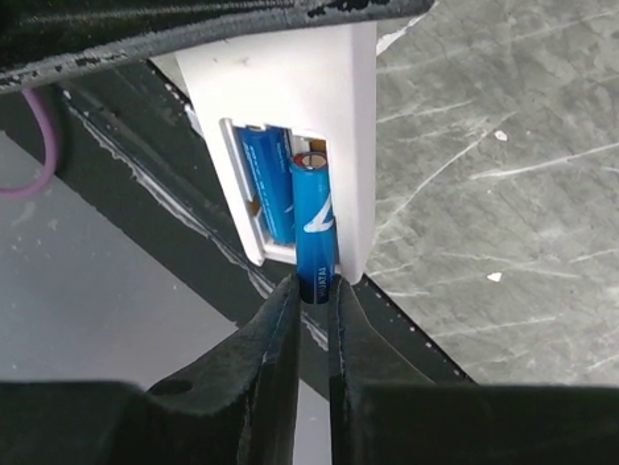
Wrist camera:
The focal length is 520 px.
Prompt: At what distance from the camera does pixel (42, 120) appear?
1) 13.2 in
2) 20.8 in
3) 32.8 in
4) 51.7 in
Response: 1) 13.2 in

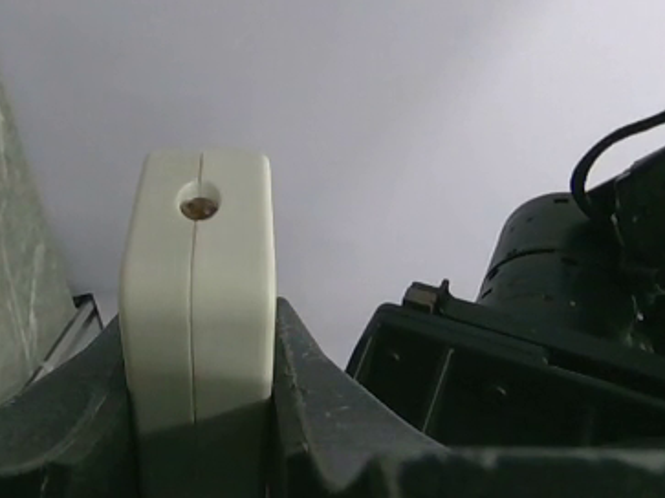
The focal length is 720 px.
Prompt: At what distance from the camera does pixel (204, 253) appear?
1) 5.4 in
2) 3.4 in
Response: 2) 3.4 in

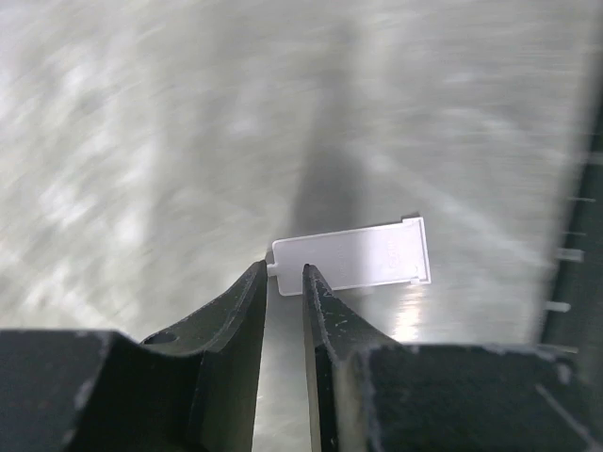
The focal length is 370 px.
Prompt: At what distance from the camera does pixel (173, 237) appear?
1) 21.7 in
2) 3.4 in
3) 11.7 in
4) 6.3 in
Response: 4) 6.3 in

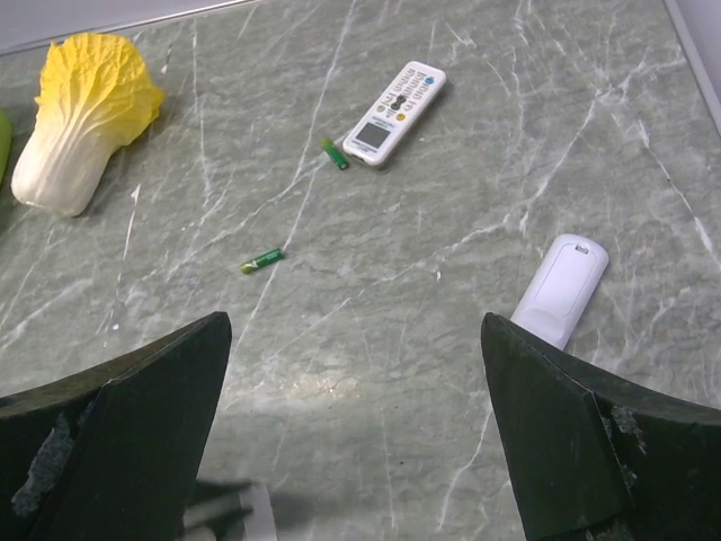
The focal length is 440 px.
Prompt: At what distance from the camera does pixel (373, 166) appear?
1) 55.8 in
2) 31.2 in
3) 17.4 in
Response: 3) 17.4 in

